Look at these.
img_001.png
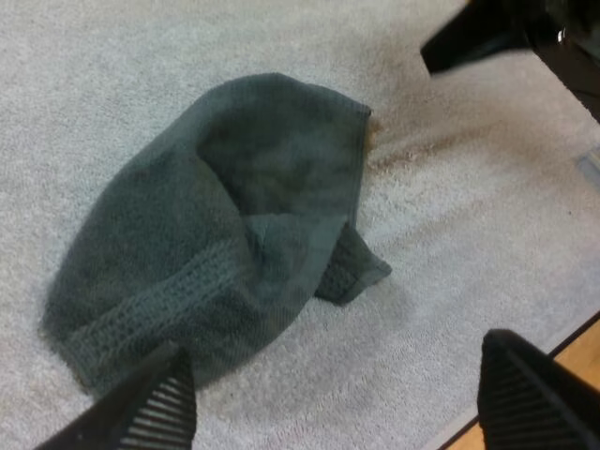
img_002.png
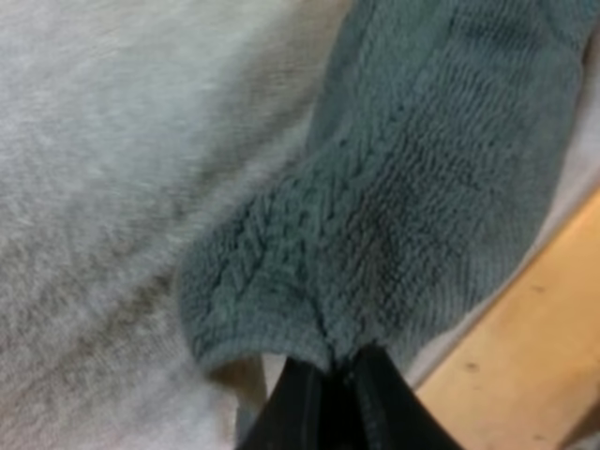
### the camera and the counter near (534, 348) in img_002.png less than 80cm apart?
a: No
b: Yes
b

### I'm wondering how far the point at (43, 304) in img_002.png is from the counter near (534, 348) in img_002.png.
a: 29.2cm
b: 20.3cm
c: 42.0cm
a

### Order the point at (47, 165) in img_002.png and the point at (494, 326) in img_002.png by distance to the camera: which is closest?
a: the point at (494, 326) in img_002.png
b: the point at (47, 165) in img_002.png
b

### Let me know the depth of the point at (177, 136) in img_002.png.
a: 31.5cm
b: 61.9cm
a

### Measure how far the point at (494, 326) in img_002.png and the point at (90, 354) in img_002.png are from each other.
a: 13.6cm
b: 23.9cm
b

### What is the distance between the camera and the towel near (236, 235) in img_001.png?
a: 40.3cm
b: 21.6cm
a

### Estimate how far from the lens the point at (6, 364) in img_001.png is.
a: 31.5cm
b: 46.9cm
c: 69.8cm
a

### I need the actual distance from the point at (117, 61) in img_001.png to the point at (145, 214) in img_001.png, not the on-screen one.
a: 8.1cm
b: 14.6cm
b

